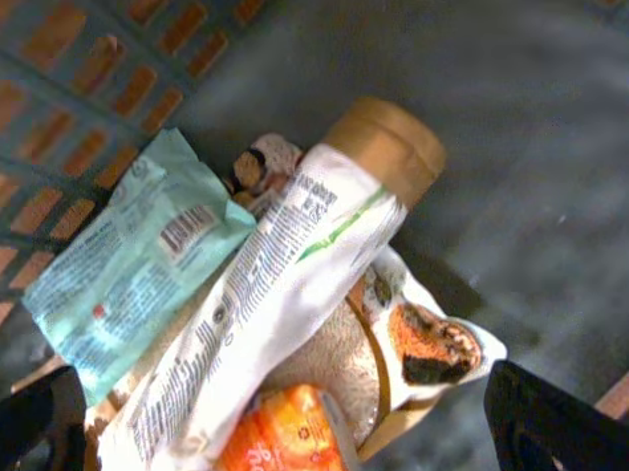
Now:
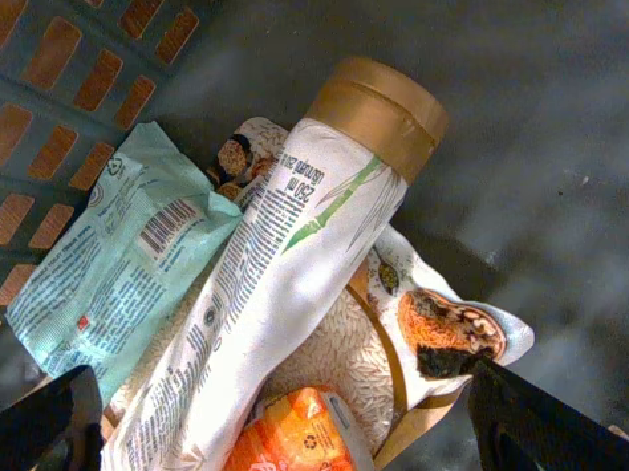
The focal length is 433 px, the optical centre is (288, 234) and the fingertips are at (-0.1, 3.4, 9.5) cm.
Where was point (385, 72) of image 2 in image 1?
[396, 112]
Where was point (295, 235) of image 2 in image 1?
[307, 249]
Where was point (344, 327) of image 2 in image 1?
[339, 332]
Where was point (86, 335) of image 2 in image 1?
[102, 322]
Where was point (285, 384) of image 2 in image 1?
[281, 380]
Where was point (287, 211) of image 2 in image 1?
[301, 227]
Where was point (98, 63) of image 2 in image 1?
[135, 75]
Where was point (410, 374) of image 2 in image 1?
[395, 380]
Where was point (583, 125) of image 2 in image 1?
[564, 170]
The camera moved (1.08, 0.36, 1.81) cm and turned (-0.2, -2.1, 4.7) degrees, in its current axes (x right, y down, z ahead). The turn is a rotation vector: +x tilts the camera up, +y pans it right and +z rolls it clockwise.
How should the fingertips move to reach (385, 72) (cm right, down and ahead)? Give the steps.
Same point in image 1: (396, 112)
Lens distortion: small
Corrected for the turn = (396, 112) rotated by (0.2, 2.1, -4.7) degrees = (403, 100)
Disparity in y = 100 - 72 = 28 px
Pixels from centre = 100 - 234 = -134 px
Depth = (focal length * move down - pixels from centre * move ahead) / disparity = (433 * 0.36 - (-134) * 1.81) / 28 = (155.88 - (-242.54)) / 28 = 398.42 / 28 = 14.2 cm
Right of the camera = (x - centre x) * depth / focal length = (385 - 288) * 14.2 / 433 = 3.2 cm
Down from the camera = (y - centre y) * depth / focal length = (72 - 234) * 14.2 / 433 = -5.3 cm
Offset = (right, down, depth) - fingertips = (3.2, -5.3, 14.2) - (-0.1, 3.4, 9.5) = (3.3, -8.7, 4.7) cm
Would closing now pinch that exact spot? no
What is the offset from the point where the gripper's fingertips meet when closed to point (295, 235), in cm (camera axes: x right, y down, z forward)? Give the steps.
Same point in image 1: (307, 249)
Lens distortion: small
Corrected for the turn = (307, 249) rotated by (0.2, 2.1, -4.7) degrees = (324, 245)
Disparity in x = 324 - 295 = 29 px
Pixels from centre = 324 - 288 = 36 px
Depth = (focal length * move right - pixels from centre * move ahead) / disparity = (433 * 1.08 - 36 * 1.81) / 29 = (467.64 - 65.16) / 29 = 402.48 / 29 = 13.9 cm
Right of the camera = (x - centre x) * depth / focal length = (295 - 288) * 13.9 / 433 = 0.2 cm
Down from the camera = (y - centre y) * depth / focal length = (235 - 234) * 13.9 / 433 = 0.0 cm
Offset = (right, down, depth) - fingertips = (0.2, 0.0, 13.9) - (-0.1, 3.4, 9.5) = (0.3, -3.4, 4.4) cm
Would closing now pinch that exact spot? no
